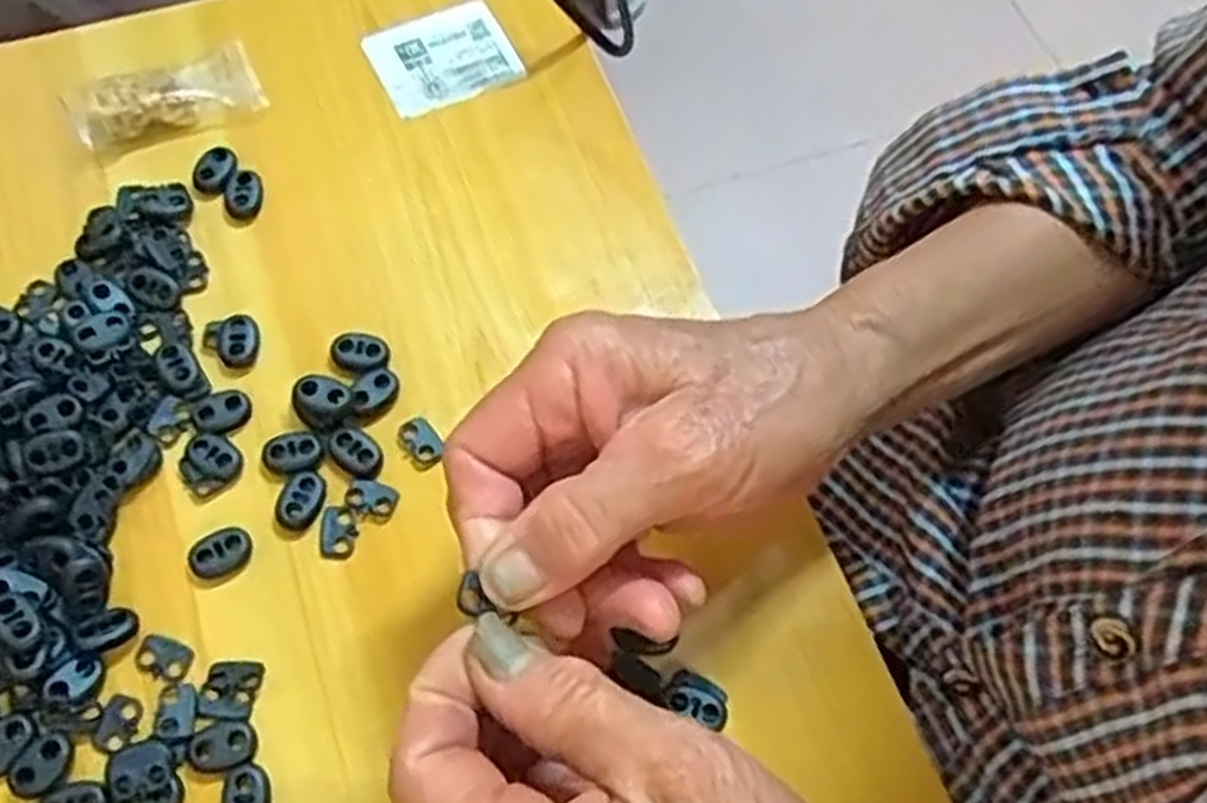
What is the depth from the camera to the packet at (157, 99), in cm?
42.6
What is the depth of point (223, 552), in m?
0.347
